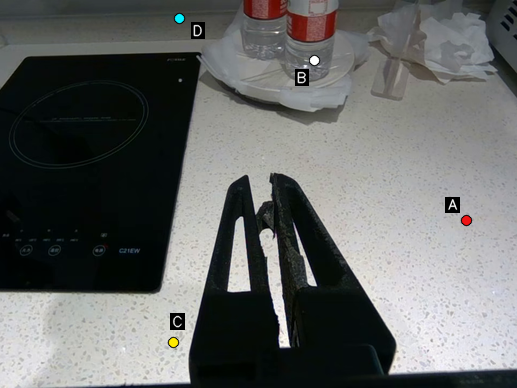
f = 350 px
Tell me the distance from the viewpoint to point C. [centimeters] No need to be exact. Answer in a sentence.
Its depth is about 29cm.

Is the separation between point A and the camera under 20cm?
No.

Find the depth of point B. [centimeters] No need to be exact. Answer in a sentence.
That's 46cm.

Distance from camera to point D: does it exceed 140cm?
No.

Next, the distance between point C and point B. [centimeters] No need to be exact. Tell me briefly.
Somewhere around 38cm.

